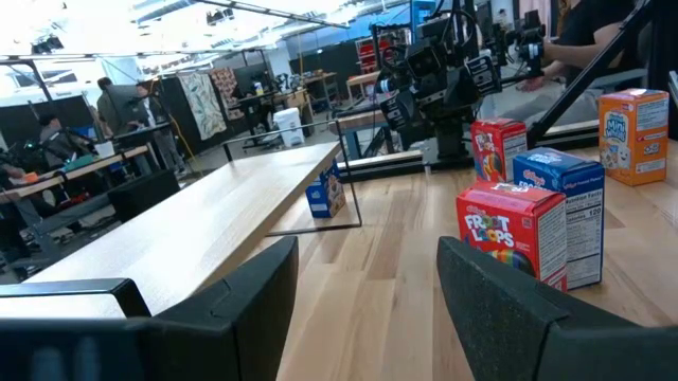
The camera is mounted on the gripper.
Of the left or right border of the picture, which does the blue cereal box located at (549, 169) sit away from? Left
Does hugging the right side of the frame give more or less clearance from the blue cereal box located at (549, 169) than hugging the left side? Less
